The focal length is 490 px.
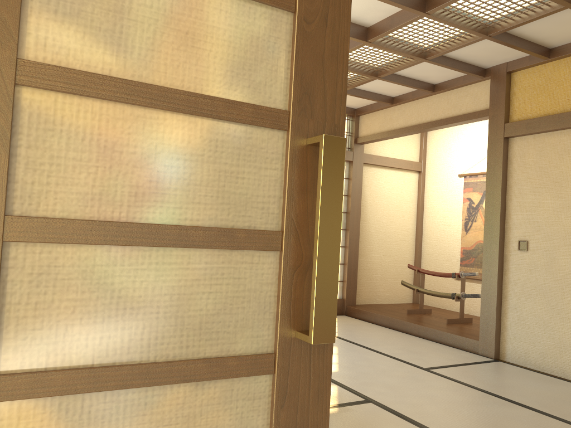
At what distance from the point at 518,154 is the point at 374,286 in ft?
10.5

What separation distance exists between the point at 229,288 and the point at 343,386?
3310 mm

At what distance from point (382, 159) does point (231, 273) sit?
22.9ft

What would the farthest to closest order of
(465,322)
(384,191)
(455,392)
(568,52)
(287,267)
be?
(384,191) → (465,322) → (568,52) → (455,392) → (287,267)

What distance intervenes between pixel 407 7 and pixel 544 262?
2644 mm

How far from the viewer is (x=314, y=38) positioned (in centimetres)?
76

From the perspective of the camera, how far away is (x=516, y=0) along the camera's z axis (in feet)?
12.3

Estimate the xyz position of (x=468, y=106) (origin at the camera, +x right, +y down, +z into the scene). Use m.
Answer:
(2.03, -1.20, 5.50)

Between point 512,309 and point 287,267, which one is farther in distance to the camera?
point 512,309

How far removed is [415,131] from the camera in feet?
20.2

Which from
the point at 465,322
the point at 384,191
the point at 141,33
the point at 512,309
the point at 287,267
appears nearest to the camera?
the point at 141,33

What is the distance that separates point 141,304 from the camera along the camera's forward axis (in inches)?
25.1

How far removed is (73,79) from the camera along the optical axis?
0.59m

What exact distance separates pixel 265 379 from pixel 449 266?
23.2ft

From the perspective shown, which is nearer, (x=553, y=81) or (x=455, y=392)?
(x=455, y=392)

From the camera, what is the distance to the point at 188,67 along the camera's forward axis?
669 mm

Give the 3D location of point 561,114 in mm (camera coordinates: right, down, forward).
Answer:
(2500, -902, 4483)

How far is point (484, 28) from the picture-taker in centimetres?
415

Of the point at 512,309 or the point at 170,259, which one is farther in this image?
the point at 512,309

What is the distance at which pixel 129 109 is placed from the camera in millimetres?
631

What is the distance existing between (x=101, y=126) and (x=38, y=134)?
72mm

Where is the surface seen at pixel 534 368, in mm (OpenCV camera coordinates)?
(2326, 1446, 4620)

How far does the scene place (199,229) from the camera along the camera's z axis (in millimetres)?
671
